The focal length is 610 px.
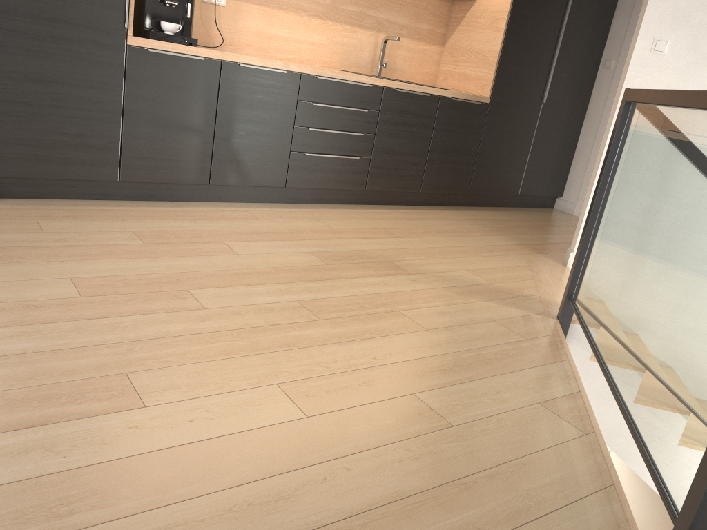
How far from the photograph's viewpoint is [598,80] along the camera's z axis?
16.8ft

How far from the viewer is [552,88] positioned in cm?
488

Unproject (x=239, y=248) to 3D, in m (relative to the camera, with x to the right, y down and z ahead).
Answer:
(-0.54, -0.08, 2.88)

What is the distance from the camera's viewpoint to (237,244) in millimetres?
2938

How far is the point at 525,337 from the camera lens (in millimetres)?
2444

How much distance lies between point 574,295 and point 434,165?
6.74 ft

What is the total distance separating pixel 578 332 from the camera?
2.76 metres

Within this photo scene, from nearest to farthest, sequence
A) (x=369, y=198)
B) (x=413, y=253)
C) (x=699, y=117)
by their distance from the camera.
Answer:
(x=699, y=117), (x=413, y=253), (x=369, y=198)

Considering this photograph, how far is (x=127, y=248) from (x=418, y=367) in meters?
1.39

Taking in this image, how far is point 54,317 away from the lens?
1924 mm

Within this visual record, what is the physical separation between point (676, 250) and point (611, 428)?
59.4 inches

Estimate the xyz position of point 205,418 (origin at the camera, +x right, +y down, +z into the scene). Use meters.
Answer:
(-0.38, 0.39, 1.55)

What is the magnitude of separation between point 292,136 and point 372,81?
25.6 inches

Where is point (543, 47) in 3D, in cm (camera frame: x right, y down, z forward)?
(144, -166, 465)

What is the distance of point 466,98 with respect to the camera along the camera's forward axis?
4401mm

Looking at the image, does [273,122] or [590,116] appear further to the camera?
[590,116]

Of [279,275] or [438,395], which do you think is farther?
[279,275]

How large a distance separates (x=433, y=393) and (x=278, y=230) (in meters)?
1.66

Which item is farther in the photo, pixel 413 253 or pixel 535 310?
pixel 413 253

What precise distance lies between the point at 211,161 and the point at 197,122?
9.5 inches

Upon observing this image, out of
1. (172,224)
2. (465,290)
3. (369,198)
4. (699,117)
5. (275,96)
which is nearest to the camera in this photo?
(699,117)

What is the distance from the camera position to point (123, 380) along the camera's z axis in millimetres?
1652

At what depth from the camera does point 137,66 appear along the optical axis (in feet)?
10.1
